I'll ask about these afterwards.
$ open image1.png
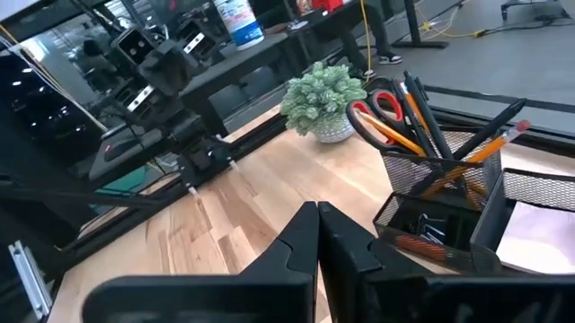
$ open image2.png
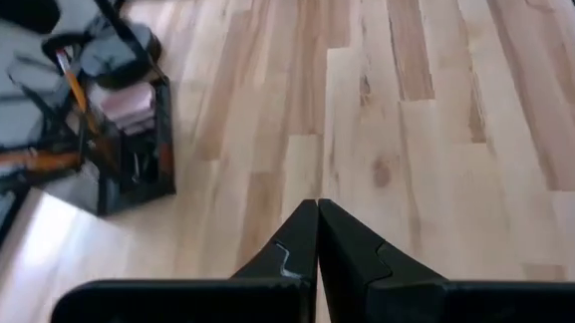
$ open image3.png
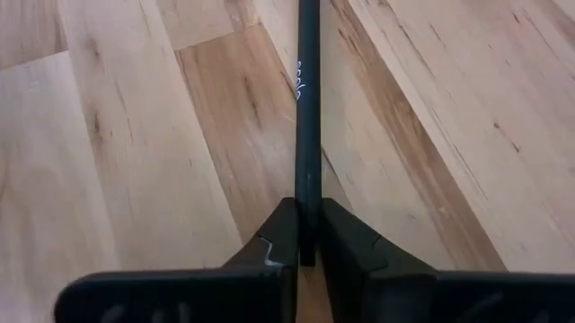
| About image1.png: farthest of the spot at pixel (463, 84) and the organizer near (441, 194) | The spot at pixel (463, 84). |
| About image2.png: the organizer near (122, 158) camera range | 40 cm. |
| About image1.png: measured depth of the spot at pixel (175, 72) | 45 cm. |
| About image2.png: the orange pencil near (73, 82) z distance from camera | 36 cm. |
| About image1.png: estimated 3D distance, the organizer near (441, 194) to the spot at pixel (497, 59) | 257 cm. |
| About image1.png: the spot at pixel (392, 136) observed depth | 32 cm. |
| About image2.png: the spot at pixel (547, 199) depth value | 30 cm. |
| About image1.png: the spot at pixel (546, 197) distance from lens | 28 cm. |
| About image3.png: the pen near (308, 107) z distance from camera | 12 cm. |
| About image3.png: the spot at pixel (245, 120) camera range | 12 cm. |
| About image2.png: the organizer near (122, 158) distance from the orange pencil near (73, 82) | 10 cm. |
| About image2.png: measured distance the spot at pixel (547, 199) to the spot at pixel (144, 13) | 67 cm. |
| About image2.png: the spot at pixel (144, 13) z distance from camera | 60 cm. |
